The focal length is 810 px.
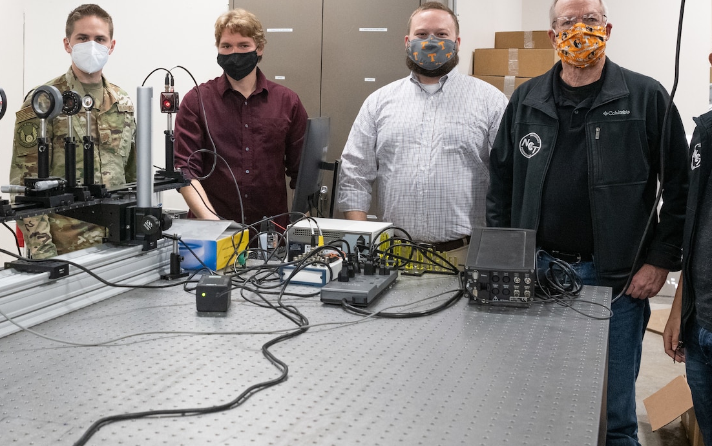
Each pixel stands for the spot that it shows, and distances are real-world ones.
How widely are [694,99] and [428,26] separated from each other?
383 cm

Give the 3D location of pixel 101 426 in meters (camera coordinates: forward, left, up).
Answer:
(1.05, 0.33, -0.27)

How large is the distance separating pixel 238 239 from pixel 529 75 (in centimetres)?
274

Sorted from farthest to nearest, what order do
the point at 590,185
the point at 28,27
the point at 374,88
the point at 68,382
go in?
the point at 28,27 → the point at 374,88 → the point at 590,185 → the point at 68,382

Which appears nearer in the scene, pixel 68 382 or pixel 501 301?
pixel 68 382

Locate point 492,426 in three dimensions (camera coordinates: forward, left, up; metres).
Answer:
(1.16, -0.18, -0.27)

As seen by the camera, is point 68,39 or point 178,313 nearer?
point 178,313

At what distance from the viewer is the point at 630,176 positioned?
2.19 metres

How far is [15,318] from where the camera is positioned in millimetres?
1452

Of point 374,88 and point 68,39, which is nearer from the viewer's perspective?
point 68,39

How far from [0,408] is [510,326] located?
0.99 meters

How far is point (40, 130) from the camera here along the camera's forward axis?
1.83 m

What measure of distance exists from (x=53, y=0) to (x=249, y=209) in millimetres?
2711

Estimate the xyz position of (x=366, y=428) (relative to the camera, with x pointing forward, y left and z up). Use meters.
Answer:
(1.12, -0.01, -0.27)

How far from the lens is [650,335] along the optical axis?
4.98 m

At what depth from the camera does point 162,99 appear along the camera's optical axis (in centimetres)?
197

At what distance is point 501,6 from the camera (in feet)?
17.2

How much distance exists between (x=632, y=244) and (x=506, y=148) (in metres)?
0.44

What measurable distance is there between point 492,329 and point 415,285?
1.21ft

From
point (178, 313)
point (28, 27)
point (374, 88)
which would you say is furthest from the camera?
point (28, 27)

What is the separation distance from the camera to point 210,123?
3.05 meters

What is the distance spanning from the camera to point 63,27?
4.85 m

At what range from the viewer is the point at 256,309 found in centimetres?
169
